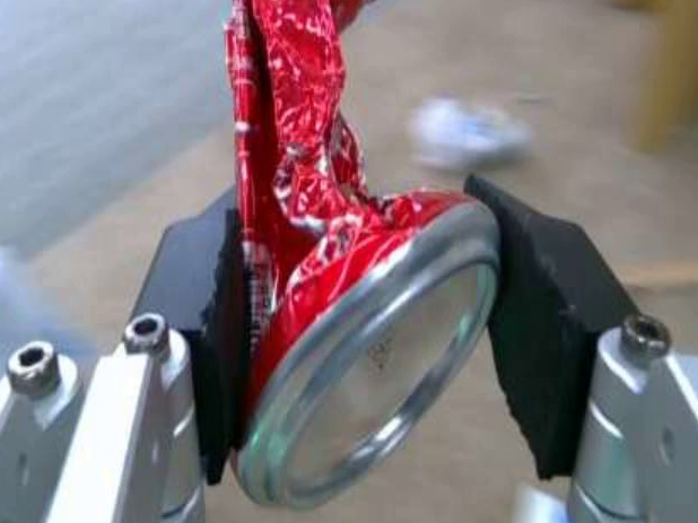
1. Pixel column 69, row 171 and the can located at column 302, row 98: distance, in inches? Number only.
37.8
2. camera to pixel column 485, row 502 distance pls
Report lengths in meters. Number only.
0.505
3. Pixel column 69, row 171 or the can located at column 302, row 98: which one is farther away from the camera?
pixel column 69, row 171
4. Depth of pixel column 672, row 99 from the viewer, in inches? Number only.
28.3
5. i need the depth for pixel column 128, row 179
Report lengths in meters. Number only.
0.891
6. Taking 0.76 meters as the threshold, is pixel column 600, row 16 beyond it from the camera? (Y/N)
Y.
